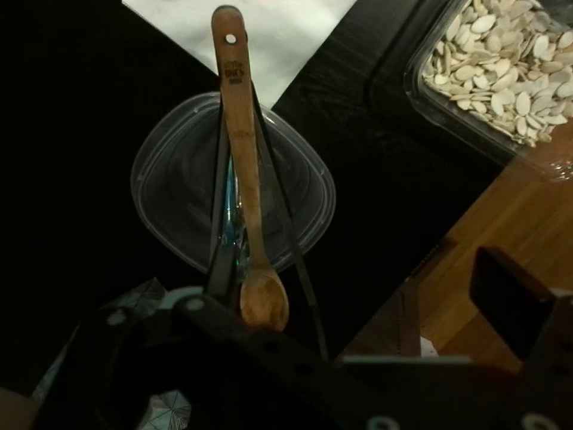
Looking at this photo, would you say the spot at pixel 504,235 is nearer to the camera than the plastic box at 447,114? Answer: No
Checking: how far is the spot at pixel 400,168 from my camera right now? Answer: 46.1 centimeters
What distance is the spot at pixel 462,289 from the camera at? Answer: 140.7 centimeters
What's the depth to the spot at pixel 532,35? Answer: 38.5 centimeters
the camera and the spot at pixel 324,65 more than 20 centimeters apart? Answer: Yes
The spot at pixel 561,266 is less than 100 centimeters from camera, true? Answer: No
